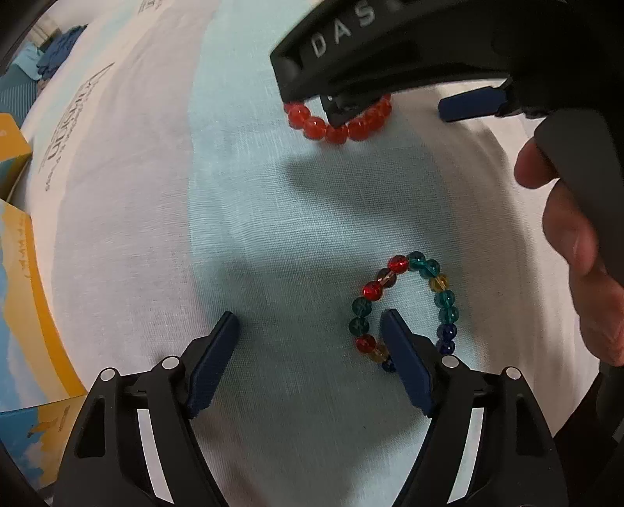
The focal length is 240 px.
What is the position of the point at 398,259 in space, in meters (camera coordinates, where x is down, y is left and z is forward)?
(0.001, -0.044, 0.114)

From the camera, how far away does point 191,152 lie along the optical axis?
0.129 meters

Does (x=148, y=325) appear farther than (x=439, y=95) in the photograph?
No

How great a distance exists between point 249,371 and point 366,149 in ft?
0.454

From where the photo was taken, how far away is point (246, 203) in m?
0.123

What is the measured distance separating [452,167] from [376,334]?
115 millimetres

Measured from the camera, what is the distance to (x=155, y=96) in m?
0.147

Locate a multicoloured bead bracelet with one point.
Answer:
(439, 287)

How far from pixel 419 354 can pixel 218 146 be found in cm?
15.1

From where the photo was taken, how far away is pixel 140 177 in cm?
12.5

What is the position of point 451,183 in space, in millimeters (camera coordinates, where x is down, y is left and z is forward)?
(-46, -89, 127)

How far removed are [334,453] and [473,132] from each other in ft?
0.781

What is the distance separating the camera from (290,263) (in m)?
0.117

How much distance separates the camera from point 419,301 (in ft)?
0.379

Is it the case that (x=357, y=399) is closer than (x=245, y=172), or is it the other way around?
(x=357, y=399)

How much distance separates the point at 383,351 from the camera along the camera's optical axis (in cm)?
10.9

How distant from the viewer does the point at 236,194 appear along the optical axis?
124mm
